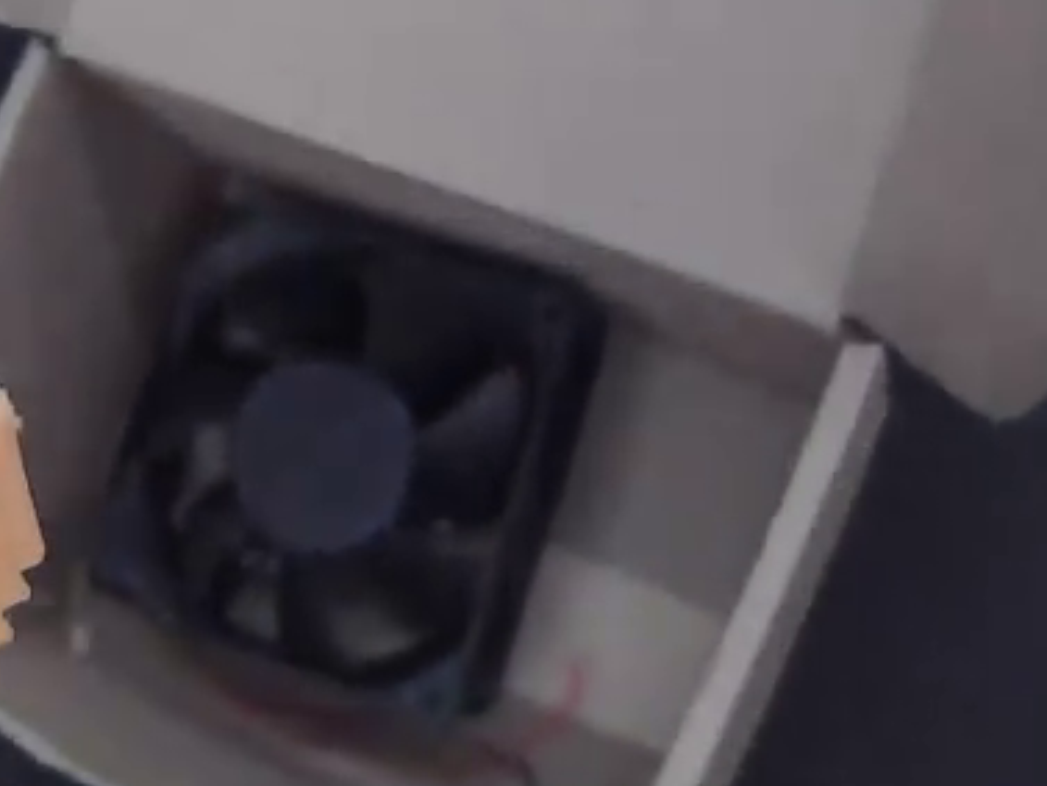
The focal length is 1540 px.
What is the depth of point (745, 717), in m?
0.266
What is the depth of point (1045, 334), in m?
0.177
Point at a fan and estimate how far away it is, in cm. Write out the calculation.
Pixel: (351, 470)
Edge pixels: (282, 664), (414, 237)
Size in pixels = √((414 - 282)² + (664 - 237)²) = 447 px
Actual size ≈ 9.8 cm
Distance from the camera = focal length · actual size / size in pixels = 1540 · 9.8 / 447 = 33.8 cm
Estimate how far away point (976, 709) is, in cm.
30.3
